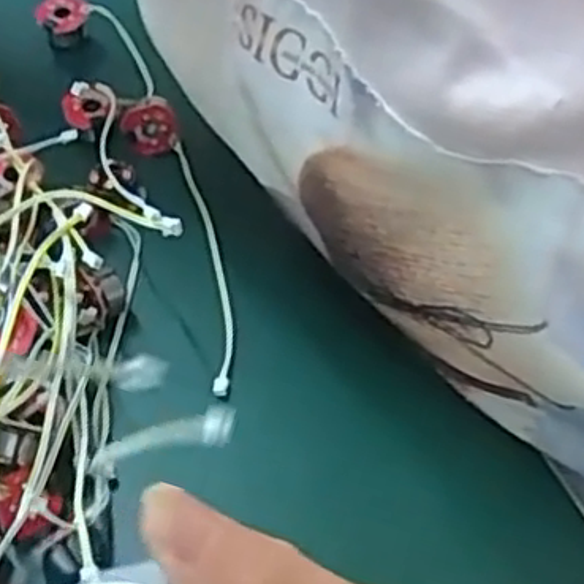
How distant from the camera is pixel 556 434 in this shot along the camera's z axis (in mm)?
254

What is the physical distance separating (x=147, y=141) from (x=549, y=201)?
0.185 metres

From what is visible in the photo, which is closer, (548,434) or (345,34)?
(345,34)

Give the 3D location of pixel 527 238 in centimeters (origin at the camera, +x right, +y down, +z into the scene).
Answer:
(4.9, -1.1, 20.8)

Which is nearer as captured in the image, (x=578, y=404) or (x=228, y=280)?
(x=578, y=404)

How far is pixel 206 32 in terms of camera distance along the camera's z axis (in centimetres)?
25.3

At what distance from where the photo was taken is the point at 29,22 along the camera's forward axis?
0.423m

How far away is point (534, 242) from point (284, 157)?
7.6cm

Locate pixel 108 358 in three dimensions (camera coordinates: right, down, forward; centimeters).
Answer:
(-5.8, 2.1, 30.2)

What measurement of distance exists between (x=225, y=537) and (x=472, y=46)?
0.102 m

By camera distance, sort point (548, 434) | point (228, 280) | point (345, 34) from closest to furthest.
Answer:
point (345, 34)
point (548, 434)
point (228, 280)

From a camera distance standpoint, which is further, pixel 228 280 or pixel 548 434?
pixel 228 280

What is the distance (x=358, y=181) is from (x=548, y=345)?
2.30 inches

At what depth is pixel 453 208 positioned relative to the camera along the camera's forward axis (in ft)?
0.715

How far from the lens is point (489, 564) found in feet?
0.839

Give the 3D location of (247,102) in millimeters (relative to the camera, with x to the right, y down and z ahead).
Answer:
(-12, -49, 256)

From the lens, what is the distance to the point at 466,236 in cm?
22.2

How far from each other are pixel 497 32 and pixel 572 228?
41 millimetres

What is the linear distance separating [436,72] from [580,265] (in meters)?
0.050

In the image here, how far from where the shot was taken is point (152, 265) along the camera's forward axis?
1.063 ft

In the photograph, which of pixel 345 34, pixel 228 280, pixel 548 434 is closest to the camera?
pixel 345 34

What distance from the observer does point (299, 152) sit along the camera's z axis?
0.250m

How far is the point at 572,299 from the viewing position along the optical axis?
8.35 inches
